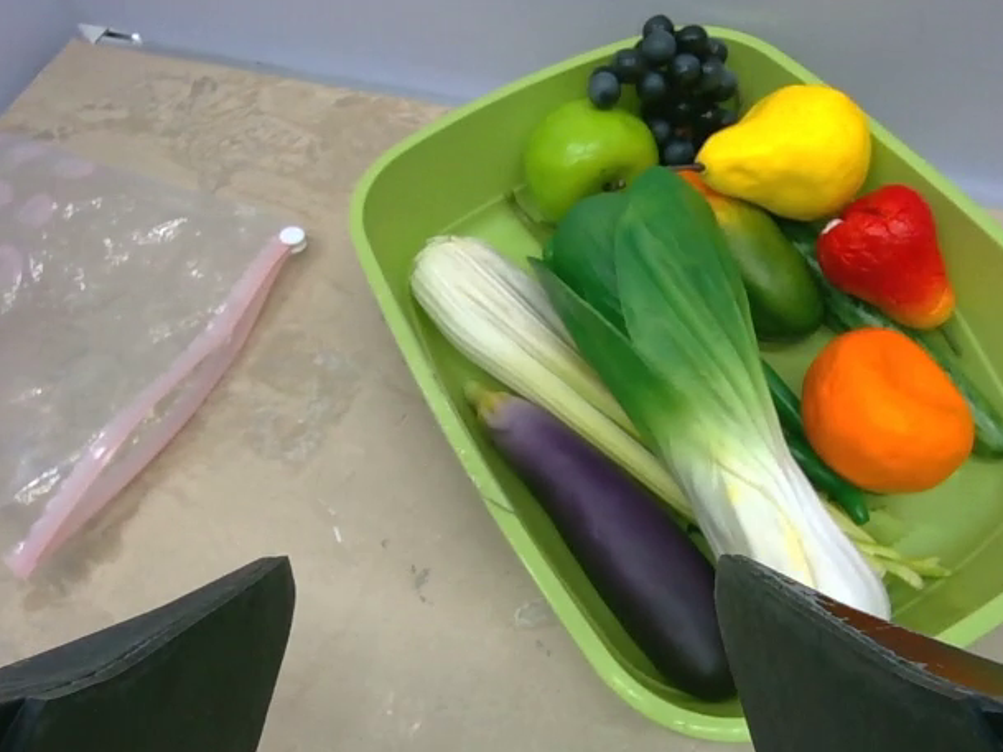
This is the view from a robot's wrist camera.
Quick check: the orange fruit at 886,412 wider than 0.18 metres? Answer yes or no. No
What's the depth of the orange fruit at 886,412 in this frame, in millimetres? 312 millimetres
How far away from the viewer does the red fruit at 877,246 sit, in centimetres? 34.7 centimetres
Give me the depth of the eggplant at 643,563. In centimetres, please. 31.8 centimetres
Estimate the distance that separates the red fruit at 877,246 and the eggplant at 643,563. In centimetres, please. 19.2 centimetres
